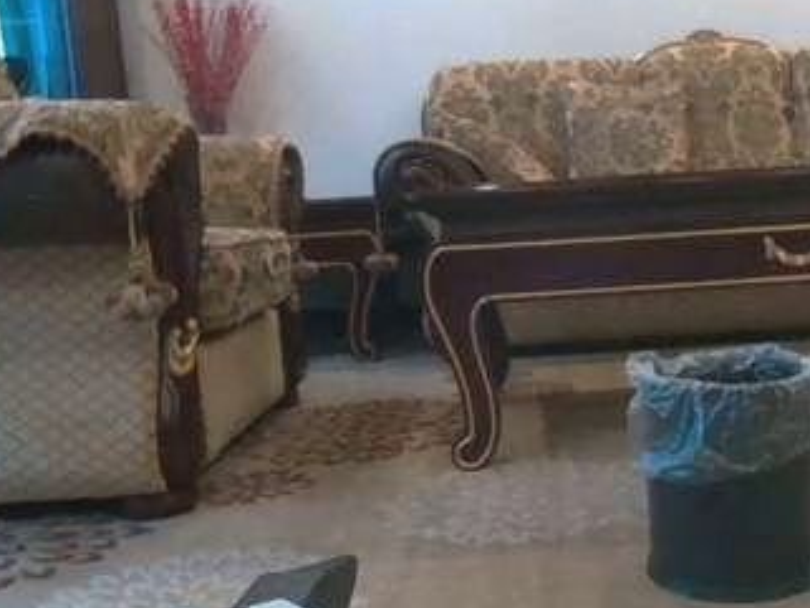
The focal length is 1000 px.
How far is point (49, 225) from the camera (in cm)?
144.8
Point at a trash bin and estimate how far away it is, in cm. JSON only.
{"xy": [725, 422], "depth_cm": 116.3}
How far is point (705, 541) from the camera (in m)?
1.188
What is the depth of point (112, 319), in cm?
157.6
